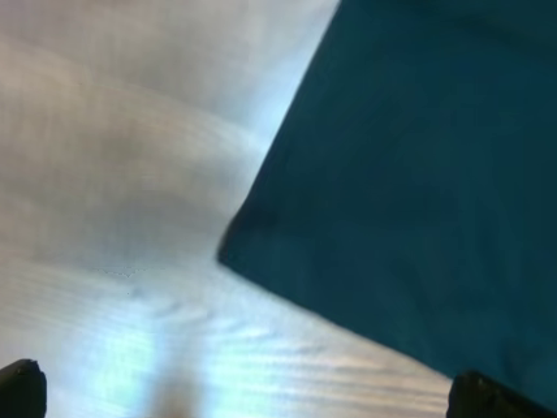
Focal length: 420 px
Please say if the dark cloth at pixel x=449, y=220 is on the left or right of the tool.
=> My answer: right.
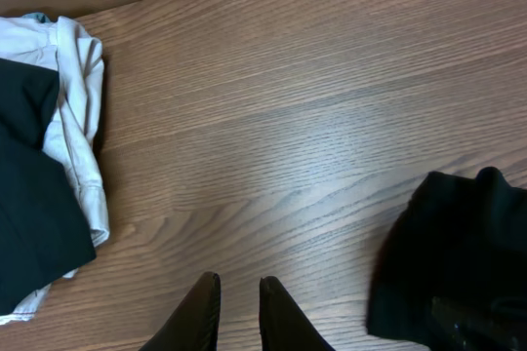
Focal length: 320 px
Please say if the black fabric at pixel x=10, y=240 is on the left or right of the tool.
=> My answer: left.
